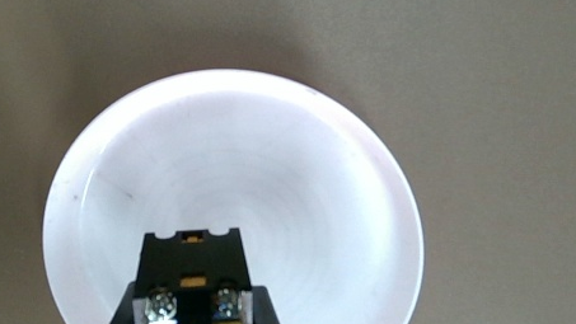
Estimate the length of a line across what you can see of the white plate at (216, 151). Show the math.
Physical size ≈ 17.8 cm
Edge pixels: (51, 187), (421, 233)
Size in pixels = √((421 − 51)² + (233 − 187)²) = 373 px
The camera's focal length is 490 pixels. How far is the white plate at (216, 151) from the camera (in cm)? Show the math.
Distance = focal length × physical size / size in pixels = 490 × 17.8 / 373 = 23.4 cm
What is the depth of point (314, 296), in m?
0.251
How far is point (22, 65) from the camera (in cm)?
24.3
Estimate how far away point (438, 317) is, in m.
0.256
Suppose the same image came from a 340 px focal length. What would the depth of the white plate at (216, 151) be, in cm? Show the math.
Distance = focal length × physical size / size in pixels = 340 × 17.8 / 373 = 16.2 cm
